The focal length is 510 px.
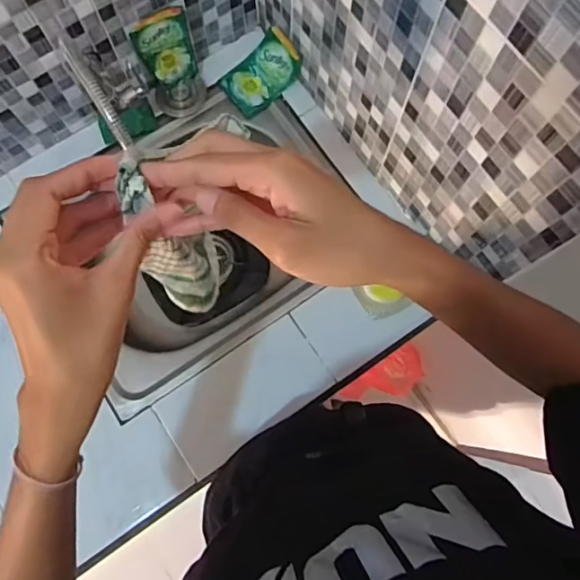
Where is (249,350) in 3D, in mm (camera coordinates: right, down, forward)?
(-63, 93, 788)

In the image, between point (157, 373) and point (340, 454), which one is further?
point (157, 373)

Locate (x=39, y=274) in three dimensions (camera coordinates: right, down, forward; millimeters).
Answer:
(-127, -8, 259)

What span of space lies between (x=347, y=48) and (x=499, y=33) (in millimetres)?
275

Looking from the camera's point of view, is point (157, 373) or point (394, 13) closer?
point (394, 13)

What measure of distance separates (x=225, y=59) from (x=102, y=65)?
21.6 cm

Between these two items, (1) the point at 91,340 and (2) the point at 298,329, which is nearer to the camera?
(1) the point at 91,340

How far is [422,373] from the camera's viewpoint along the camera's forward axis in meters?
1.215

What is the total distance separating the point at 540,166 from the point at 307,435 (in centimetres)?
37.3

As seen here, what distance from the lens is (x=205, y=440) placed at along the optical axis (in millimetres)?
749

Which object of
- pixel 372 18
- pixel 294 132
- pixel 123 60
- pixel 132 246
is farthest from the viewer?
pixel 294 132

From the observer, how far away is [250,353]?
30.99 inches

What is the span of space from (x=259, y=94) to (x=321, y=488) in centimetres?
66.4

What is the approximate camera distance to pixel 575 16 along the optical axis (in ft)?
1.240

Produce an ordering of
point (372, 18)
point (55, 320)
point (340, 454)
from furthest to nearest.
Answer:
point (372, 18) > point (340, 454) > point (55, 320)

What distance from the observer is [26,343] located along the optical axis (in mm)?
280

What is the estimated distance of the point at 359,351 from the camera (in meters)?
0.758

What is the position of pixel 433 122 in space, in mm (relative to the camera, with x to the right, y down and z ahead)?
(170, -199, 613)

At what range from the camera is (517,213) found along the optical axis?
57.4 cm

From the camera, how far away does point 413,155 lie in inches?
27.66

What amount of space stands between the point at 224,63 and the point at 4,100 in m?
0.355

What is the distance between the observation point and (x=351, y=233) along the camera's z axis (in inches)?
10.47

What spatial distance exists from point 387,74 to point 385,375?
768 millimetres
